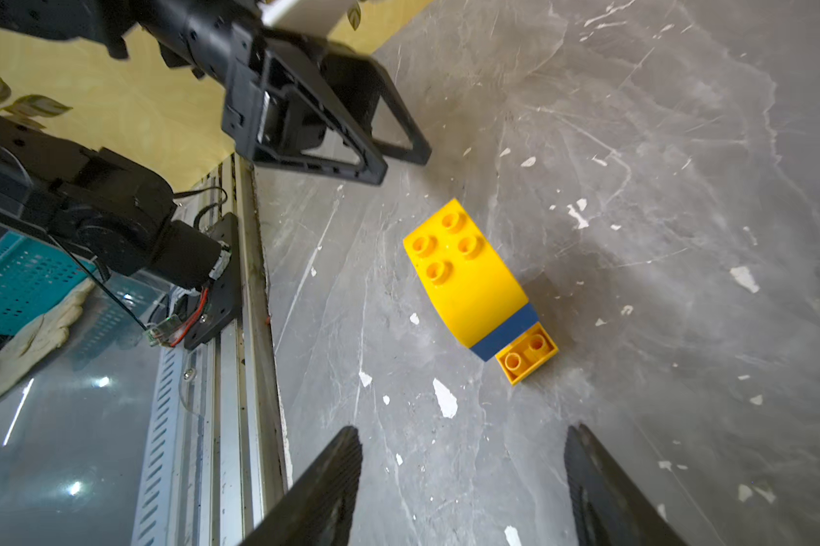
Robot self-check: advance 0.09 metres in gripper direction; still short of the plain yellow oblong plastic brick seen at (477, 295)? Answer: no
Need to align with the plain yellow oblong plastic brick seen at (477, 295): what's my horizontal and vertical correction? Tell me briefly. Answer: About 0.008 metres right and 0.015 metres up.
